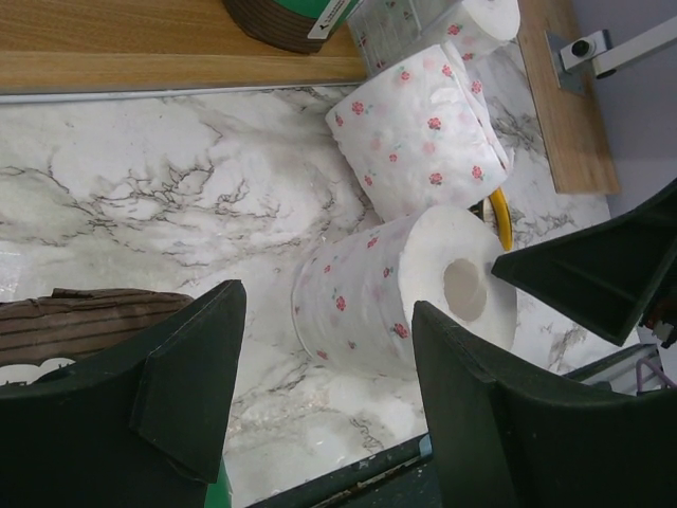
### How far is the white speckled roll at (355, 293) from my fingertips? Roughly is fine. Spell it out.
four inches

